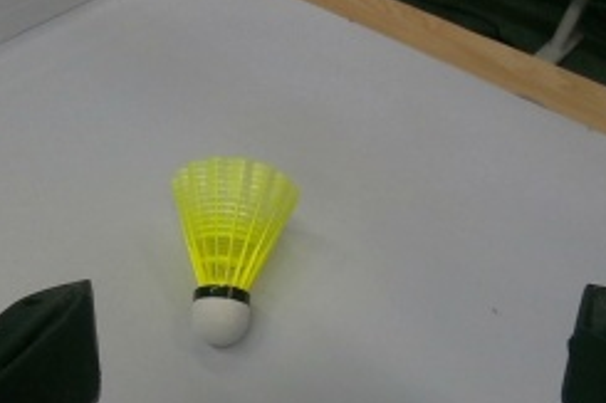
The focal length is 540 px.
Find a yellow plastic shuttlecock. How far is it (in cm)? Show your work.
Location: (236, 194)
Endpoints: (193, 299), (247, 159)
Span in pixels = √((247 - 193)² + (299 - 159)²) = 150 px
Real span ≈ 6.9 cm
Distance = focal length × real span / span in pixels = 540 × 6.9 / 150 = 24.8 cm
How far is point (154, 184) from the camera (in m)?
0.32
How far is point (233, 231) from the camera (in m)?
0.24
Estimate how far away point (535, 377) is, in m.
0.25
